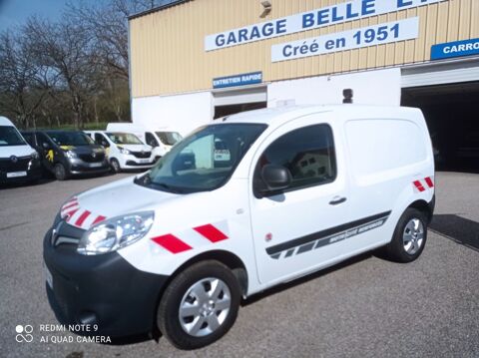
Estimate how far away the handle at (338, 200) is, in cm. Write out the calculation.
Endpoints: (328, 203), (346, 197)
Physical size ≈ 16.5 cm
Apparent size = √((346 − 328)² + (203 − 197)²) = 19 px
Focal length ≈ 390 px
Depth = focal length × physical size ÷ apparent size = 390 × 16.5 ÷ 19 = 338.7 cm
